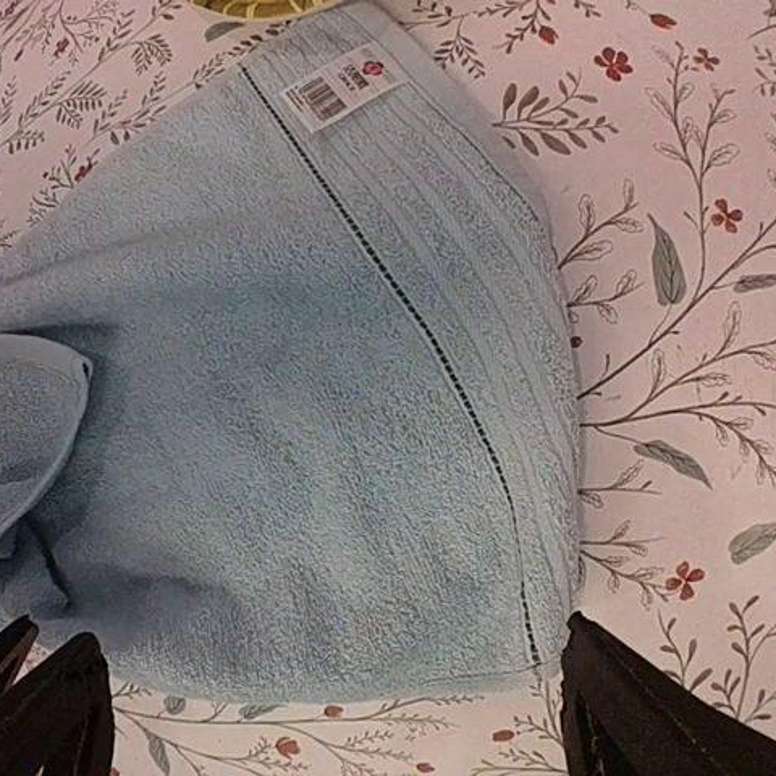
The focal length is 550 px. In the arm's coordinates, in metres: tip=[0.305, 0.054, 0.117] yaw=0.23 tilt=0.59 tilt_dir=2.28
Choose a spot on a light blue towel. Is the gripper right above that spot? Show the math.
Light blue towel: at (241, 429)
Going straight down, the gripper lands at: (422, 545)
Error right in the picture ≈ -0.070 m
Error up in the picture ≈ 0.046 m
Picture right, in the arm's axes = (cos(yaw), sin(yaw)) = (cos(0.23), sin(0.23)) = (0.974, 0.228)
Picture up, in the arm's axes = (-sin(yaw), cos(yaw)) = (-0.228, 0.974)
Move = error right * picture right + error up * picture up = -0.070 * (0.974, 0.228) + 0.046 * (-0.228, 0.974) = (-0.079, 0.029) m
Goal = tip + move = (0.305, 0.054) + (-0.079, 0.029) = (0.226, 0.083) m
Length of the move = sqrt((-0.079)^2 + 0.029^2) = 0.084 m
Lined up (within 0.02 m)? 0.084 >= 0.02, so no
